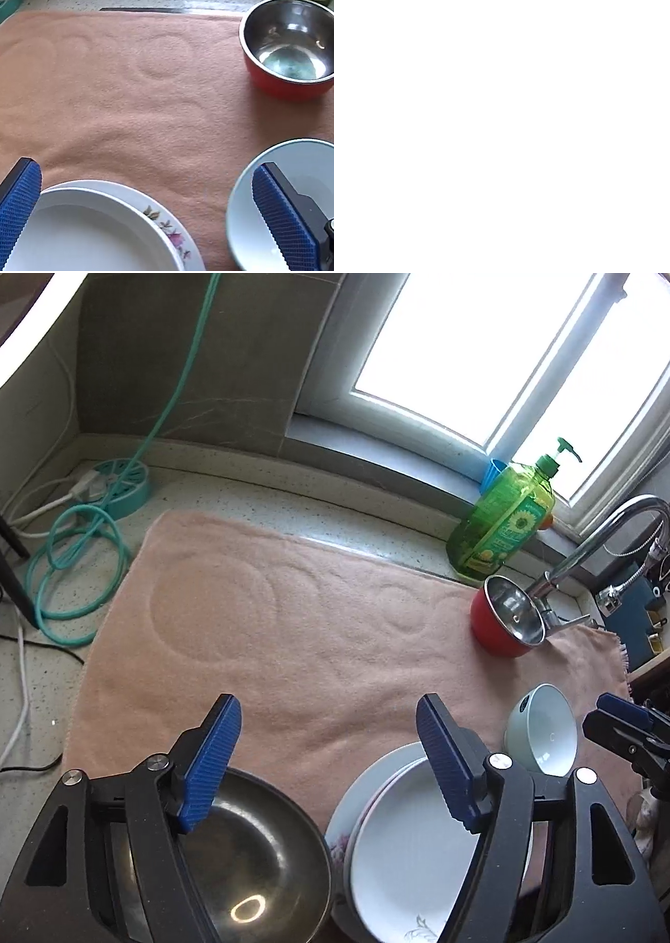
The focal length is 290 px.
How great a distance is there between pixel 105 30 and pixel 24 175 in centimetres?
31.0

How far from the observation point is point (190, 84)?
30.8 centimetres

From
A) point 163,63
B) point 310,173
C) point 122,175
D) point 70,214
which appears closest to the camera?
point 310,173

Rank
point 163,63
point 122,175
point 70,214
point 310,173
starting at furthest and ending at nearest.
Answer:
1. point 163,63
2. point 122,175
3. point 70,214
4. point 310,173

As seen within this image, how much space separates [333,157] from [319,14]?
0.154 m

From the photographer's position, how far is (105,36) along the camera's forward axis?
1.184 ft

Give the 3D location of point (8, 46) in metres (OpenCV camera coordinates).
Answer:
(-0.242, -0.130, 0.390)

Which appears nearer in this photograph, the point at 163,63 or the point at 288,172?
the point at 288,172

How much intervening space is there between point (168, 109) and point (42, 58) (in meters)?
0.196

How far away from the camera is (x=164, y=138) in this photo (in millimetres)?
287

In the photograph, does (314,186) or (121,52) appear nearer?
(314,186)

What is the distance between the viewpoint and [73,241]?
0.769 feet

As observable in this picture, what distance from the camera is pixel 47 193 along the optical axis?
230 mm

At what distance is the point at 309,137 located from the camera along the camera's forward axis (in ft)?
0.856

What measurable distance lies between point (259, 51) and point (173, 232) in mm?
192

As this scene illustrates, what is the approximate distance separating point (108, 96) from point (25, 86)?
0.125m

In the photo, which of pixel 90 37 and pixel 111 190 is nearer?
pixel 111 190

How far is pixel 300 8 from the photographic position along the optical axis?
0.266m

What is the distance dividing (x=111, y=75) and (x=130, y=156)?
0.104 metres

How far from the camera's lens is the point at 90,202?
0.760ft

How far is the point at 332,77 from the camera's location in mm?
215

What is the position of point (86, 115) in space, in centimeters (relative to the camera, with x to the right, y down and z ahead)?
(-8.7, -2.1, 31.4)

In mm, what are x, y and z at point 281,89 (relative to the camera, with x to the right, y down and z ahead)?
(100, -38, 242)
